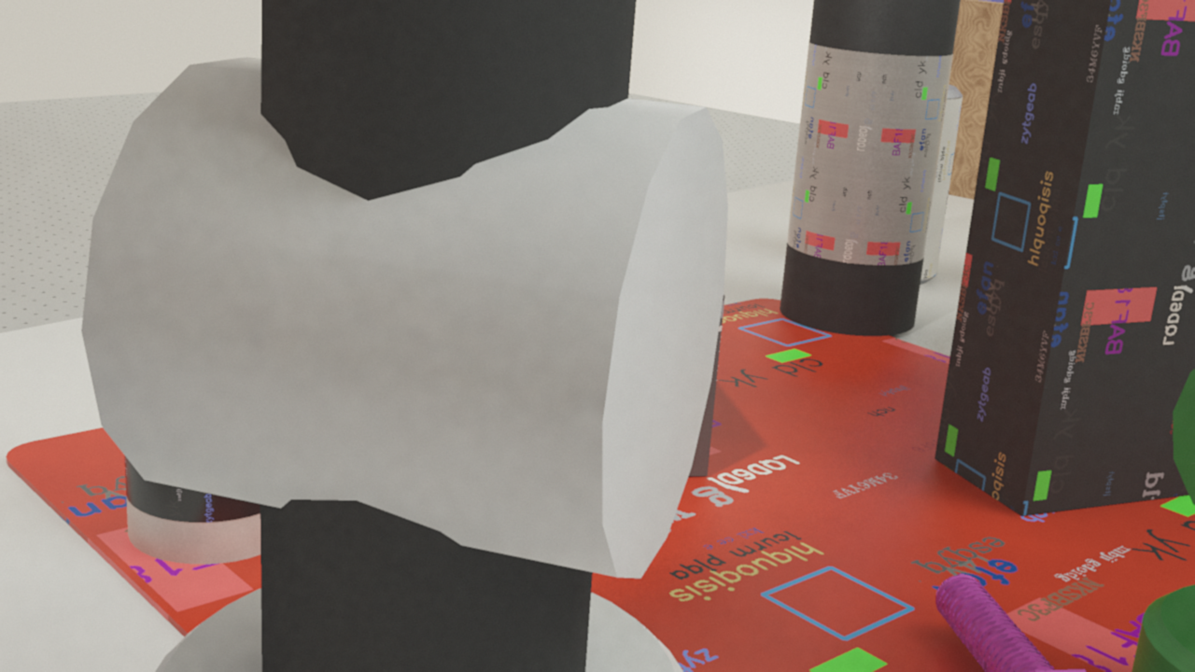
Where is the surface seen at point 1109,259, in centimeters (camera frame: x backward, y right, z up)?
(-50.4, 18.8, 2.8)

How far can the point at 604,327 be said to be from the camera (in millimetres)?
241

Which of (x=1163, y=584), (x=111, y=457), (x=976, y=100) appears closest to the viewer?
(x=1163, y=584)

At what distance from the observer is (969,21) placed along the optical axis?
43.99 inches

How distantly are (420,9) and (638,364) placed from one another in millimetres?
77

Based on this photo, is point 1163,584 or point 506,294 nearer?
point 506,294

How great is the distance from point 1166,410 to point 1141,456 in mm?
21

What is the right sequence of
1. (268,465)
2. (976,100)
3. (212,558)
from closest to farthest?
1. (268,465)
2. (212,558)
3. (976,100)

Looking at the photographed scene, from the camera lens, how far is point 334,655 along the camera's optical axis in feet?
0.950

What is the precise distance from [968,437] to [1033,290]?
2.84 inches

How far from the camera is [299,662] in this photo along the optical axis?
0.970ft

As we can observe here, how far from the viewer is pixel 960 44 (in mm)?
1126

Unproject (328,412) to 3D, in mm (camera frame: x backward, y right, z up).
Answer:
(-261, -51, -14)

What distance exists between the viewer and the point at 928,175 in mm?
728

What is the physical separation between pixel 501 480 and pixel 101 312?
8.7 cm

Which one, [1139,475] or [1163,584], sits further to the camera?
[1139,475]

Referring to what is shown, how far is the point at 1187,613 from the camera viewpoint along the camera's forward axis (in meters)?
0.386

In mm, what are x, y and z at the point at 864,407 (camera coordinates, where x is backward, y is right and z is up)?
(-634, 123, -33)

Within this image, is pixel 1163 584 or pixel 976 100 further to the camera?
pixel 976 100

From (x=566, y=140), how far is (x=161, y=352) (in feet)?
0.292

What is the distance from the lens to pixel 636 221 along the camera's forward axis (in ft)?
0.805

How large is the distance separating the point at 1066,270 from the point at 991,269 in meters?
0.042

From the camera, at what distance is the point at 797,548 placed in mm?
489
